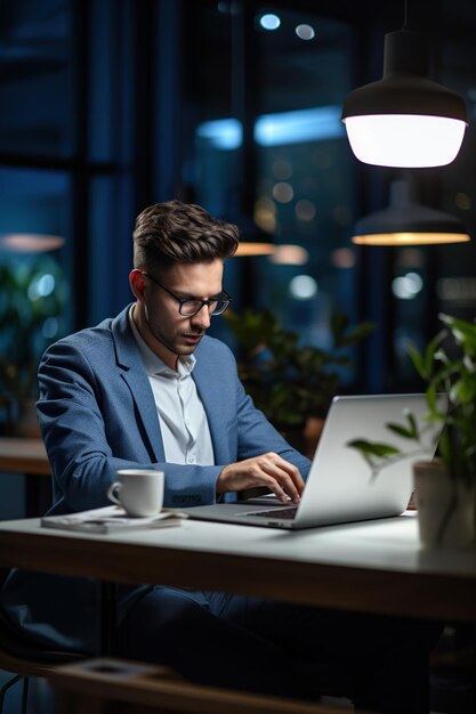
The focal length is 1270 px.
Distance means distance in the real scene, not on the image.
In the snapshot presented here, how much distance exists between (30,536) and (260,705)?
856 millimetres

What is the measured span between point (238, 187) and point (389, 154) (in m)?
3.37

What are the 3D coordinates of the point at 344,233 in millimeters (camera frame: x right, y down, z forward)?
(696, -812, 8305)

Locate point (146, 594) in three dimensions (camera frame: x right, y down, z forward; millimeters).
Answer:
(-179, 466, 2480)

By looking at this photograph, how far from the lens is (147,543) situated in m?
2.05

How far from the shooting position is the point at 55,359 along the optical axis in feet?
9.14

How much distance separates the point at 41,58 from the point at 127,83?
64 cm

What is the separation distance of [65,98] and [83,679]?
22.7 ft

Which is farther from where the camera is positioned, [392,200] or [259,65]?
[259,65]

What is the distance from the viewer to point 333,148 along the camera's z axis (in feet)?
26.9

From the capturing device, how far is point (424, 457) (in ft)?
7.48

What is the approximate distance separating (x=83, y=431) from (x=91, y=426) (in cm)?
3

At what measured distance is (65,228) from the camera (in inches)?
319

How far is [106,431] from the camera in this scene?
9.07ft

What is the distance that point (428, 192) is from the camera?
771 cm

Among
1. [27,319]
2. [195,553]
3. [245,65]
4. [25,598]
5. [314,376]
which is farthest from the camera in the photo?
[245,65]

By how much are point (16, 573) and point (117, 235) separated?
5767mm

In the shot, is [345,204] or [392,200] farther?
[345,204]

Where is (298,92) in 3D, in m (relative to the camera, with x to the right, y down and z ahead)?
(0.39, -1.72, 8.27)

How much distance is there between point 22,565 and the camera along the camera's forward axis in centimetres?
219

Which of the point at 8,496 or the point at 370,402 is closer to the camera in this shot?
the point at 370,402

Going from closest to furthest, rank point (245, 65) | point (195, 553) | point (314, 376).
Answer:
point (195, 553)
point (314, 376)
point (245, 65)

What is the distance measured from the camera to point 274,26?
8.26 m
